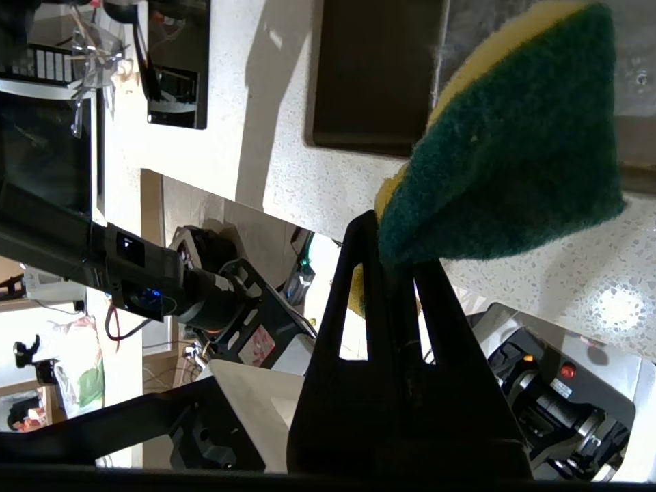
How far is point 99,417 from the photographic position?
30.1 cm

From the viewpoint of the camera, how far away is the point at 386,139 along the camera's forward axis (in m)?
0.62

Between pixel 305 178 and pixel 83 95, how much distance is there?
0.86 metres

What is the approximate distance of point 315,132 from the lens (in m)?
0.56

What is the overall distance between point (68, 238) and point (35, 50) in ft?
2.77

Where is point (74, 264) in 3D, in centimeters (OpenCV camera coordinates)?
(-28.7, 2.1, 50.4)

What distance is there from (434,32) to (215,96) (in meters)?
0.37

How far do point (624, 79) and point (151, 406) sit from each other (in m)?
0.53

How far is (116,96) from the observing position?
115.2cm

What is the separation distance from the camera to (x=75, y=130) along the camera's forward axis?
1.22 meters

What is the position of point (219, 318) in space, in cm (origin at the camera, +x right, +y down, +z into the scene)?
(-16.3, 10.9, 66.2)

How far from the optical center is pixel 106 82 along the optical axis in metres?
1.09

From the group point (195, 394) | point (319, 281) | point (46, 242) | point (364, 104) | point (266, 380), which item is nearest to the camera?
point (195, 394)

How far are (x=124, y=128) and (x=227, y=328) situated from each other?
73.8cm

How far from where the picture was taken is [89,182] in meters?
1.32

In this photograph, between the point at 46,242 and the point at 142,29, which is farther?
the point at 142,29

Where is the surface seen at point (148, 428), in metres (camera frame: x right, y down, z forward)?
(-0.131, 0.134, 0.322)

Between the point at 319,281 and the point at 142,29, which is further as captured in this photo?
the point at 319,281

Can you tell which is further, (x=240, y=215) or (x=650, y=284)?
(x=240, y=215)

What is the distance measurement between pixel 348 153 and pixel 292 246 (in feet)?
5.22

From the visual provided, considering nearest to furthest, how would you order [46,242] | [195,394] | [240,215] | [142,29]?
[195,394], [46,242], [142,29], [240,215]

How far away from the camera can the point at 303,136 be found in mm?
555

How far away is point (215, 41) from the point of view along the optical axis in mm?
740
